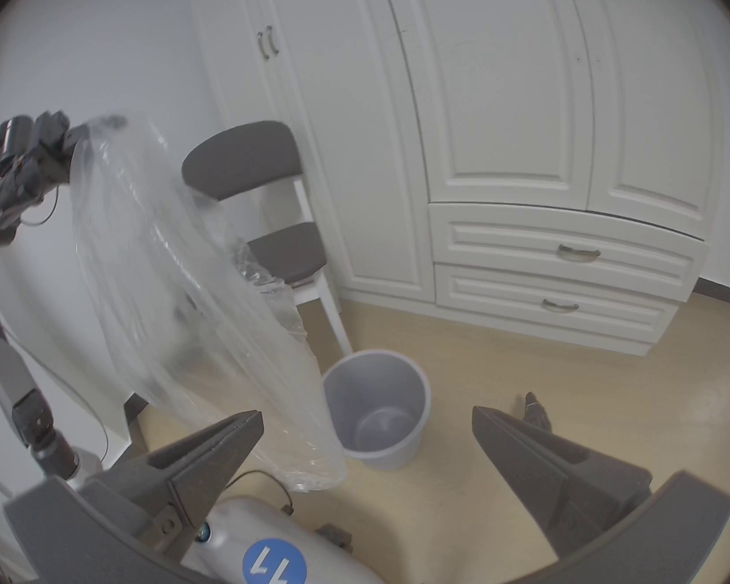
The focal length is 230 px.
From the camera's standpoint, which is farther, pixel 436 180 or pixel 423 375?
pixel 436 180

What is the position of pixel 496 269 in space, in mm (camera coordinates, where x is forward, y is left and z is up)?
(603, -377, 66)

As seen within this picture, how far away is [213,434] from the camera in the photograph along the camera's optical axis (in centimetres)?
6.0

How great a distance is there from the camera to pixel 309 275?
456 millimetres

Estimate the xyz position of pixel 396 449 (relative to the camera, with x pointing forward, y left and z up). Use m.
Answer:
(0.312, -0.049, -0.246)

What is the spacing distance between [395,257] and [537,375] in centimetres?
58.7

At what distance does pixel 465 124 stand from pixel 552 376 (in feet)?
2.365

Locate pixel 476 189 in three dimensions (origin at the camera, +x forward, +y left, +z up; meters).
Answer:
(0.507, -0.276, 0.255)

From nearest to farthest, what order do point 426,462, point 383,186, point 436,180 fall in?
point 426,462 < point 436,180 < point 383,186

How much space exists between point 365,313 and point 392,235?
1.249 ft

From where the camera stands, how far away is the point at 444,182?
539mm

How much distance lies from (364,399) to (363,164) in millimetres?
649

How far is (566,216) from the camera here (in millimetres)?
409

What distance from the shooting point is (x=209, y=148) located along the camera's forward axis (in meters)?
0.557

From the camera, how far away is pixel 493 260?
581mm

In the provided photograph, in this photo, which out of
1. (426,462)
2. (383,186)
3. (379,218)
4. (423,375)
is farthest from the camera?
(379,218)

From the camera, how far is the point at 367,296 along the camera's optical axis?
986 millimetres

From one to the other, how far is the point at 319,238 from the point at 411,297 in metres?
0.425

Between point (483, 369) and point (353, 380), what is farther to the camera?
point (483, 369)

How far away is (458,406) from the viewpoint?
562 mm

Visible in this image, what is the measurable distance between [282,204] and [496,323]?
3.043 feet

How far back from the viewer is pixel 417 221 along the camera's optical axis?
0.647 m
